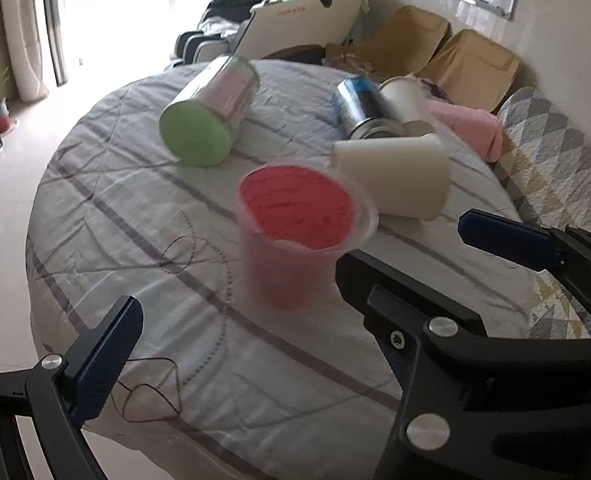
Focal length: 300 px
Q1. Given the point at <282, 13> and the point at <125, 60>, return the one closer to the camera.
A1. The point at <282, 13>.

Q2. how far apart the point at <451, 121> and the point at <370, 389>
Report lengths in mm. No need to be exact. Don't use digits.
A2. One thousand twenty-seven millimetres.

Q3. Compute the depth of the point at <57, 237> in camera coordinates. Report lengths in mm. No need to be exact. Don't use digits.
A3. One hundred seventy-one millimetres.

Q4. Estimate depth: the point at <288, 80>. Report lengths in mm. No need to be exact. Don't use digits.
A4. Four hundred thirteen millimetres.

Q5. I need to know which is nearer the camera, the point at <451, 121> or the point at <370, 389>.
A5. The point at <370, 389>.

Q6. What's the camera depth reading for the point at <340, 463> (mm)? No need to be exact. Don't use digits.
A6. One hundred twenty-three millimetres.

